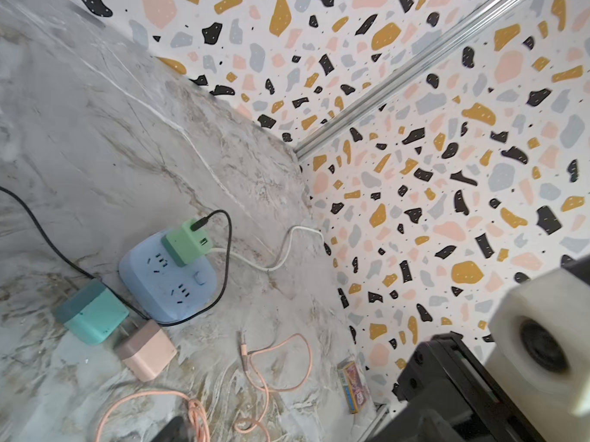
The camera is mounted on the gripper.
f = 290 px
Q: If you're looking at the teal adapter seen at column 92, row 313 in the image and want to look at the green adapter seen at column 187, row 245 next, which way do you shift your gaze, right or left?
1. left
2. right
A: 2
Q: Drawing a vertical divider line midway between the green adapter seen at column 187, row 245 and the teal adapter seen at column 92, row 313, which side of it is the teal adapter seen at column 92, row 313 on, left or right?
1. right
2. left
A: 2
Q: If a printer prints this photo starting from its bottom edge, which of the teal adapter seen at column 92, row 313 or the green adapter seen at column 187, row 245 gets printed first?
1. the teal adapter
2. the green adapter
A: 1
